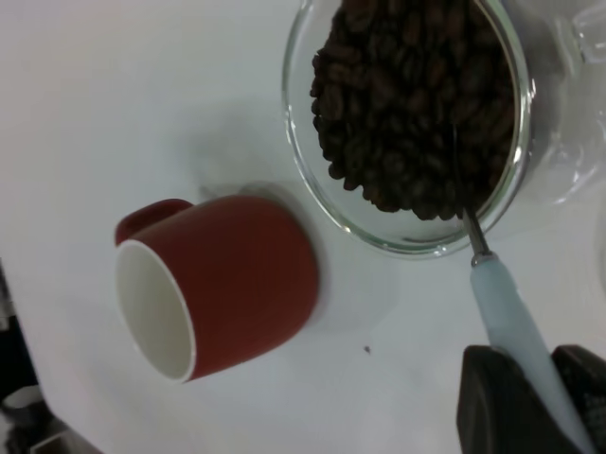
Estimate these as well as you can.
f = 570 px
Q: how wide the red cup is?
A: Roughly 4.4 in
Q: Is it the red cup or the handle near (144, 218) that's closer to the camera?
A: The red cup
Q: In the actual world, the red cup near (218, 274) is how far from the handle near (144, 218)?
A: Roughly 3.8 in
